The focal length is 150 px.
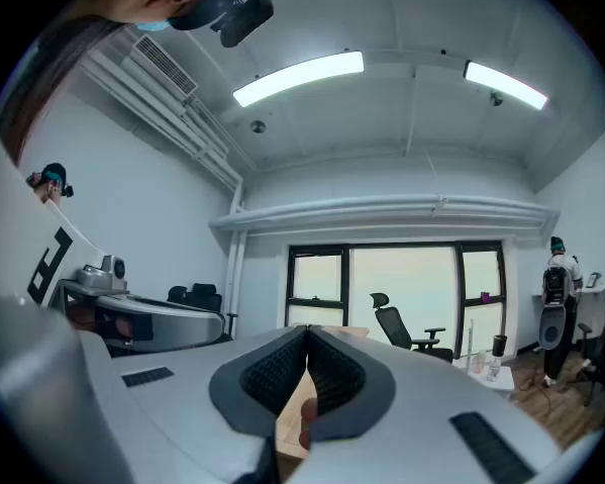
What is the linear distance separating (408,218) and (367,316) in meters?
1.454

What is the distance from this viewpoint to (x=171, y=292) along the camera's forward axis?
1296 mm

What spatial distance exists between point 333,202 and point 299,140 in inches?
48.79

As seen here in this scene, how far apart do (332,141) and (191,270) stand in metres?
2.774

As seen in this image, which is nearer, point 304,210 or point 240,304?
point 304,210

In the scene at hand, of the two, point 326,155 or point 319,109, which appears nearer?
point 319,109

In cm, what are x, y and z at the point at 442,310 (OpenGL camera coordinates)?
(194.7, -94.2, -150.5)

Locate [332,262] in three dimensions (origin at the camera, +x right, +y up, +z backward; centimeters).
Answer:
(45.9, -30.7, -224.9)

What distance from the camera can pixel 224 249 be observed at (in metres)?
2.376

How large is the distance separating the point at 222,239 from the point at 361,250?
86.59 inches

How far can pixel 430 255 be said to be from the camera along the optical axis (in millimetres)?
1772

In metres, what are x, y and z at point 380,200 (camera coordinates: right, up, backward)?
(0.792, 0.431, -1.418)

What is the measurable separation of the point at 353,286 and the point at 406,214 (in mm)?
1206

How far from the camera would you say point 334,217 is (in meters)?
1.834

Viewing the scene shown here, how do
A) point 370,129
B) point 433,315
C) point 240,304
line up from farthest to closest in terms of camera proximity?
point 240,304 > point 370,129 > point 433,315

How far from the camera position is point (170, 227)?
1.542m

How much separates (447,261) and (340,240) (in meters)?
1.641

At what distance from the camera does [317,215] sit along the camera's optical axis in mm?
1798

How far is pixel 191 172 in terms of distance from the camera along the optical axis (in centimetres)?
177.8

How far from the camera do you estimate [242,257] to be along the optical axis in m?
2.333

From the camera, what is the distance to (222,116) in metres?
1.605

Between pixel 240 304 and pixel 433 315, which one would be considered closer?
pixel 433 315

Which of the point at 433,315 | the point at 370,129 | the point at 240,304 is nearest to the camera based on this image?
the point at 433,315
